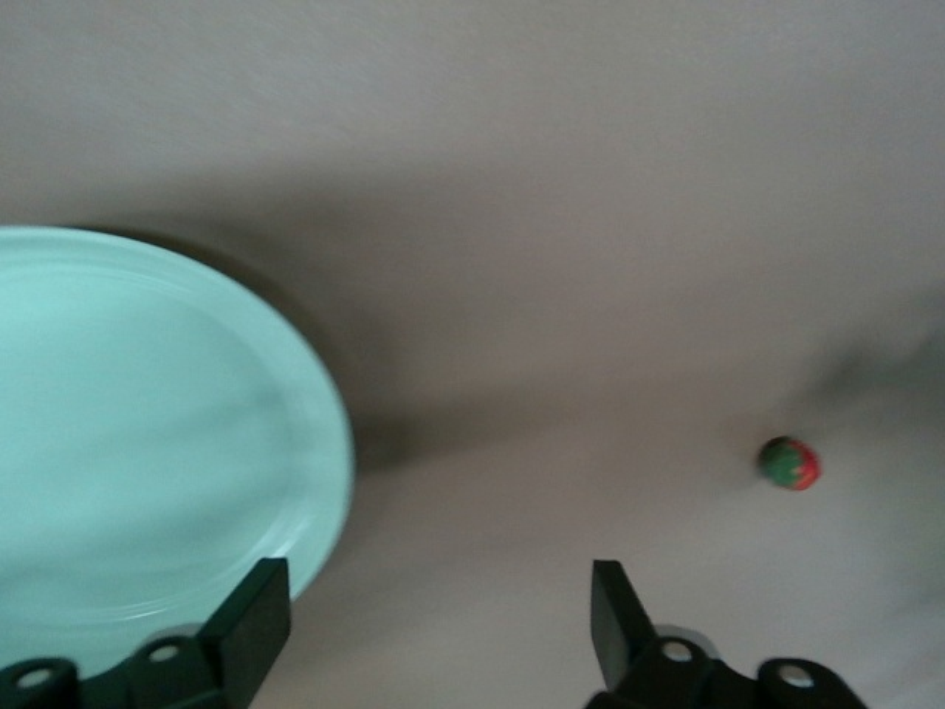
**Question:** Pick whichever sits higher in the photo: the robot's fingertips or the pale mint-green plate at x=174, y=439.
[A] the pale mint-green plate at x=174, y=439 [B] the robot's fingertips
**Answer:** A

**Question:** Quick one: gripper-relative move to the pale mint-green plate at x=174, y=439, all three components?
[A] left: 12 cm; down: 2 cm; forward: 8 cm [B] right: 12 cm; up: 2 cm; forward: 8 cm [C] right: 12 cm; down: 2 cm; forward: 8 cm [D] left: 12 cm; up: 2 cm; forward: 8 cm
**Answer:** D

